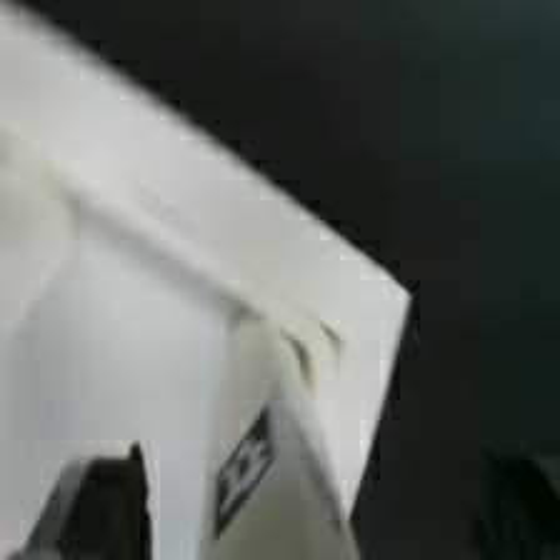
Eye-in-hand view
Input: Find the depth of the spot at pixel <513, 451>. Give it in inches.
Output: Roughly 8.2 in.
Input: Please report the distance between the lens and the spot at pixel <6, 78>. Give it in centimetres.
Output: It's roughly 13.5 cm from the lens.
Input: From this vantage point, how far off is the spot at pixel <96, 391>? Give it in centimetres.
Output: 17.9 cm from the camera.
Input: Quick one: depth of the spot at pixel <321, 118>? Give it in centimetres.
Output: Looks like 17.7 cm.
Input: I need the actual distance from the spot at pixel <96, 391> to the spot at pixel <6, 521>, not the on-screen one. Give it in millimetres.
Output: Roughly 56 mm.
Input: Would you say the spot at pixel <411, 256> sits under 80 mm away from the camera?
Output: nope
